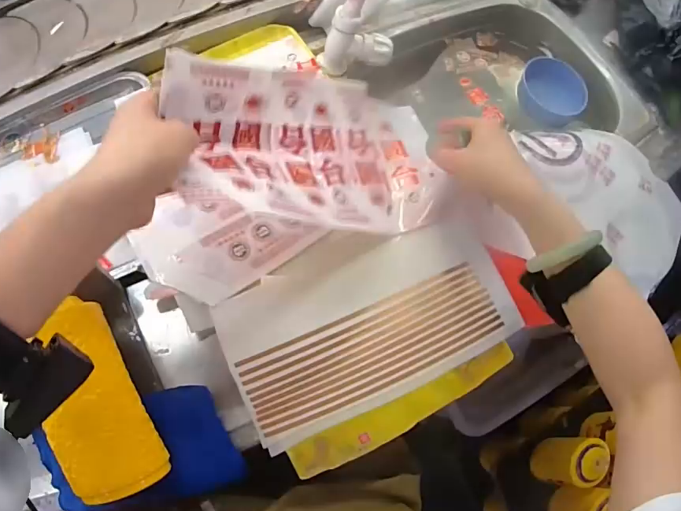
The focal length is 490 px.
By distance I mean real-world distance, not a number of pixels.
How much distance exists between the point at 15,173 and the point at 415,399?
0.52 m

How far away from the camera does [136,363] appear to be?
1.442ft

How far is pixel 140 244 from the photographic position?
18.07 inches

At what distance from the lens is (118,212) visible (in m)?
0.27

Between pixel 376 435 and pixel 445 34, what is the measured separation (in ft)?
1.88

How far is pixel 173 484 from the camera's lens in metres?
0.35

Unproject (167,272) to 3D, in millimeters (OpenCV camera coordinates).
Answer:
(-169, 20, 457)

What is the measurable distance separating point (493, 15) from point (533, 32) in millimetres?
76

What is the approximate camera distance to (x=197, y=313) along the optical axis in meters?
0.45

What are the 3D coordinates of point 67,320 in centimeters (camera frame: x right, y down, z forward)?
(-20.1, 5.5, 32.0)

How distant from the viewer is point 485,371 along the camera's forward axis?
46.8 centimetres

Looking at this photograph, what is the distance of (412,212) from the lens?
512 millimetres

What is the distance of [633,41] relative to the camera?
2.135 ft

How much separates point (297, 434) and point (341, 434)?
4.1cm

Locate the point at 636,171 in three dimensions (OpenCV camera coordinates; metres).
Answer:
(0.422, -0.102, 0.586)

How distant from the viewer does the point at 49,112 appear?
50.6cm
